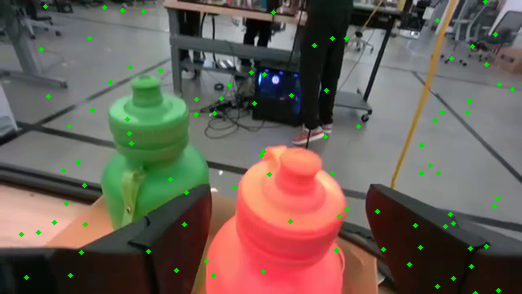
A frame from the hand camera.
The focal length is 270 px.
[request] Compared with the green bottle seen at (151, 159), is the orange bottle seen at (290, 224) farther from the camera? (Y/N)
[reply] N
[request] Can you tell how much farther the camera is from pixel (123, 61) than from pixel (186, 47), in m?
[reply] 0.89
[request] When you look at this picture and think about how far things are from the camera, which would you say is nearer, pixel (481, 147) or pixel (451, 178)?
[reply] pixel (451, 178)
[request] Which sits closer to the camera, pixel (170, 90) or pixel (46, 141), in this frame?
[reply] pixel (46, 141)
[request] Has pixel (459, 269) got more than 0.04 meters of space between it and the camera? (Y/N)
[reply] Y
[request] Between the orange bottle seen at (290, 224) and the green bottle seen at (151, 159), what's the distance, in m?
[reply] 0.10
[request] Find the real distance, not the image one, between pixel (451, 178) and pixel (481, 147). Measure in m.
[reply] 0.85
